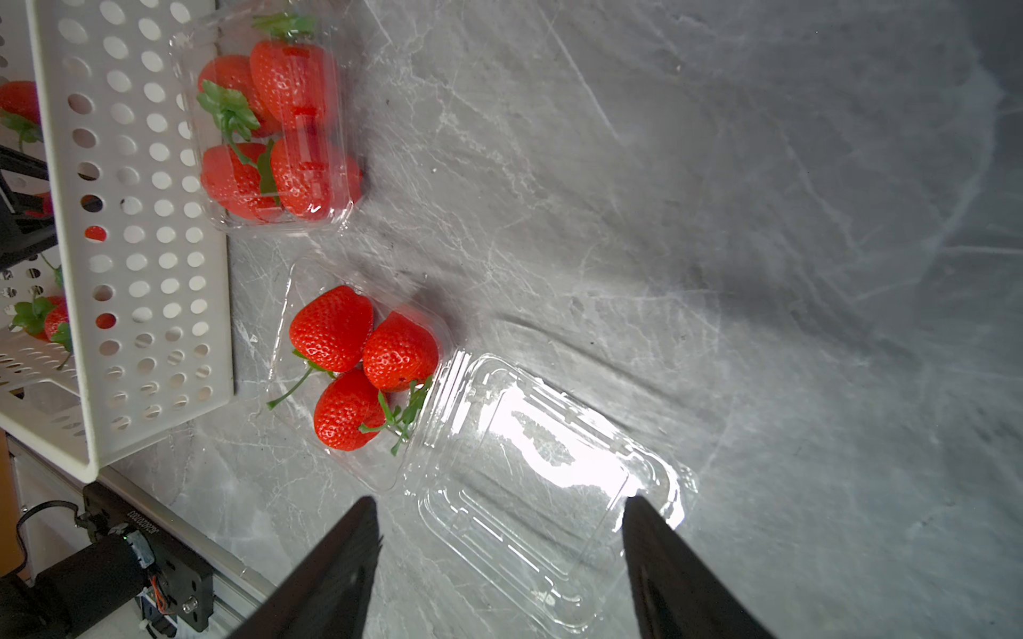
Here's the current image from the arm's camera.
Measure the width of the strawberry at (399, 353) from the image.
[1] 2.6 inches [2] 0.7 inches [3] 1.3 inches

3

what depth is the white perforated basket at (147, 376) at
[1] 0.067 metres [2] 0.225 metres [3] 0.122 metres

2

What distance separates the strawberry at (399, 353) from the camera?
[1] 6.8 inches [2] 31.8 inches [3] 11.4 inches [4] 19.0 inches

1

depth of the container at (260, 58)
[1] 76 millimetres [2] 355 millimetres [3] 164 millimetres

3

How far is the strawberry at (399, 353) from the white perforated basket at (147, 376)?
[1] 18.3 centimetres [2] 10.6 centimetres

1

